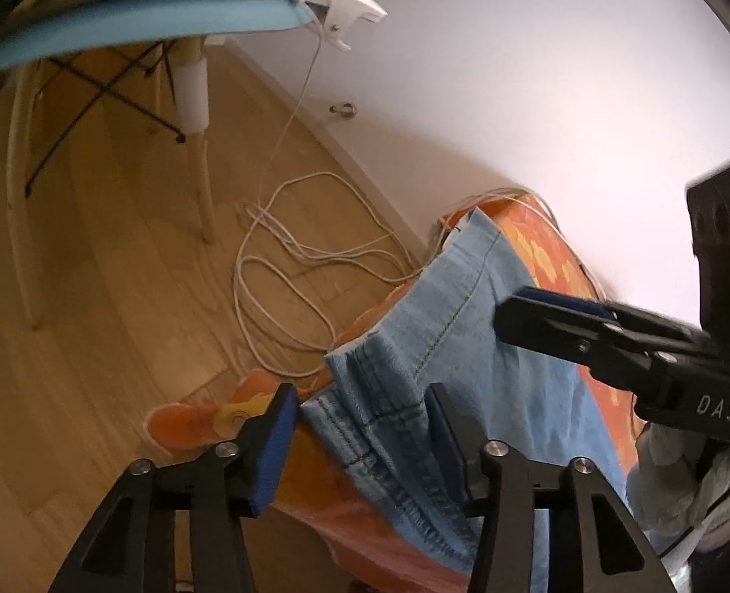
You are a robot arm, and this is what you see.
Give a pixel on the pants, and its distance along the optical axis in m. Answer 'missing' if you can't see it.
[467, 369], 0.130 m
